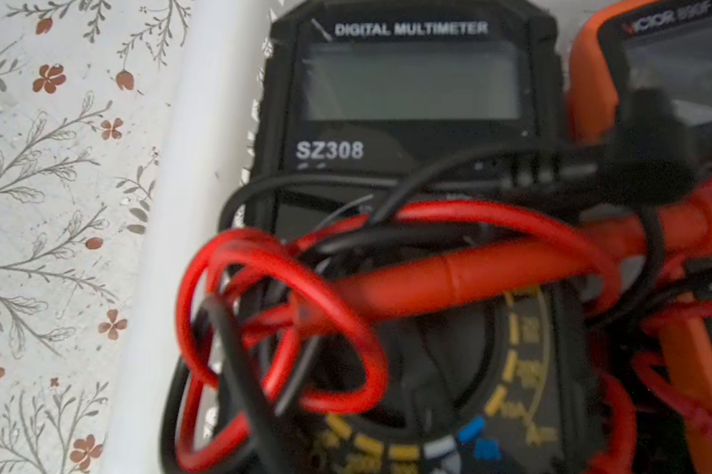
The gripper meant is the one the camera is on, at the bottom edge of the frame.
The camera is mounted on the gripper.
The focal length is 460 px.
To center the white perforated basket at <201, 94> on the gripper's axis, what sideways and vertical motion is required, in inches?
2.4 inches to the left and 2.3 inches up
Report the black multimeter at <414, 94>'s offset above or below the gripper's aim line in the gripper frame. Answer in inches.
2.4 inches up
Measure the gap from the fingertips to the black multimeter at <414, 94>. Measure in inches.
approx. 3.2 inches
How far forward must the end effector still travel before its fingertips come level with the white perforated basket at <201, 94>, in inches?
approx. 2.8 inches
